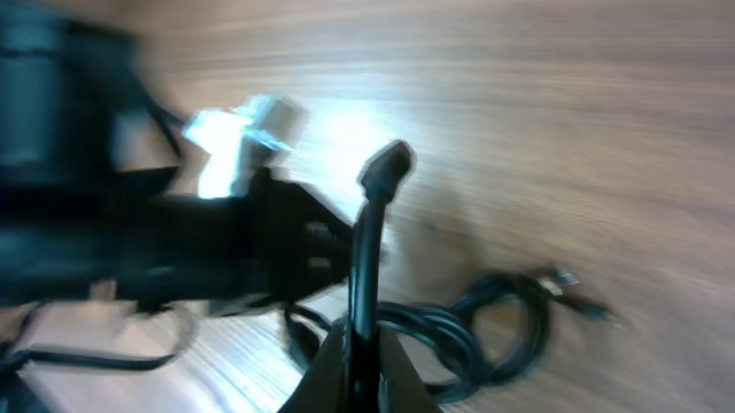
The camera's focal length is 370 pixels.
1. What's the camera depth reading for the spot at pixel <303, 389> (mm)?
62 millimeters
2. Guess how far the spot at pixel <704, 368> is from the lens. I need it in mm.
223 millimeters
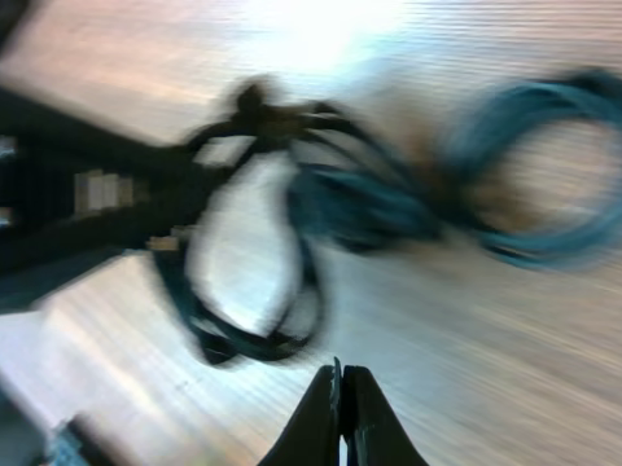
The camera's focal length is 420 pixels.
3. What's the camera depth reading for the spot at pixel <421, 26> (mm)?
199 millimeters
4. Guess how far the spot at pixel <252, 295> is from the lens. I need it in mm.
290 millimeters
